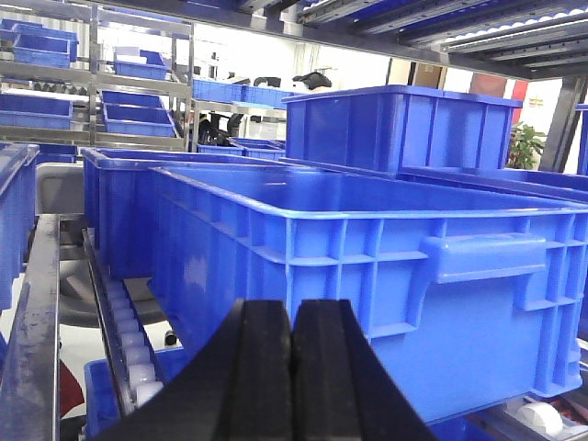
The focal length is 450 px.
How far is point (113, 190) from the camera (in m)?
0.605
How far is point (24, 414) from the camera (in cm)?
28.3
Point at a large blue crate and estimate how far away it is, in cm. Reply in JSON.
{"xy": [397, 126], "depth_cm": 84.9}
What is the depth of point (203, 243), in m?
0.403
